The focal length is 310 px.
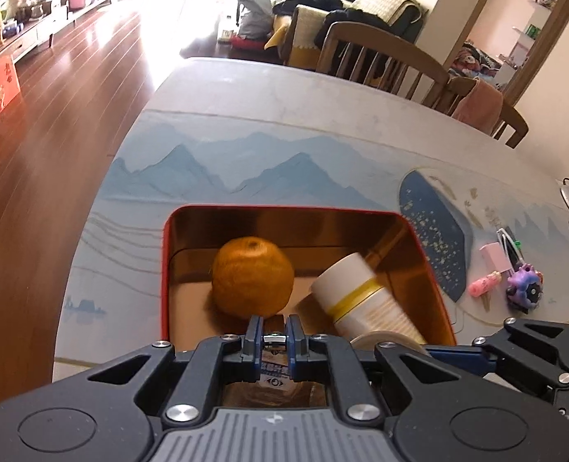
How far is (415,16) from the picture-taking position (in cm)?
155.6

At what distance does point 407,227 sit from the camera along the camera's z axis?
0.233 m

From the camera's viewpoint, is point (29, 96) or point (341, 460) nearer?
point (341, 460)

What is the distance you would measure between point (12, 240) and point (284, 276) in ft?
4.232

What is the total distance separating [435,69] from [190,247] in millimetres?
1045

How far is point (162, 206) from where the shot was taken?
0.847 ft

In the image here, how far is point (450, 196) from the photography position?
1.289 ft

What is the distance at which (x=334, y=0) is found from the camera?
1.786 meters

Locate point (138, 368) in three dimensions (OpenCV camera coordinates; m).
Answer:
(-0.044, 0.041, 0.080)

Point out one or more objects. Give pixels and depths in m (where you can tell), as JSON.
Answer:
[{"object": "yellow band", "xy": [360, 296]}, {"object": "red tin box", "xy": [164, 262], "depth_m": 0.160}, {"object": "pink stick", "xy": [484, 281], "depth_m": 0.292}, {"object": "pink block", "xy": [494, 254], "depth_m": 0.334}, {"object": "purple toy", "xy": [525, 288], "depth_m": 0.277}]

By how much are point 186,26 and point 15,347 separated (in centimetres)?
300.8

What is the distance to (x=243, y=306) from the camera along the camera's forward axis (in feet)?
0.593

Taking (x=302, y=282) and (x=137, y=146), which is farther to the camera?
(x=137, y=146)

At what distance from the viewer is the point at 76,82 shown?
1.581 meters

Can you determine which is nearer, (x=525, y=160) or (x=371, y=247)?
(x=371, y=247)

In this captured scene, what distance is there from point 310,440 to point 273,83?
0.470 metres

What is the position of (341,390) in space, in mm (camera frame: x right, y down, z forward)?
(14, 38, 67)

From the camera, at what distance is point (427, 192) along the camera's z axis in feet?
1.244
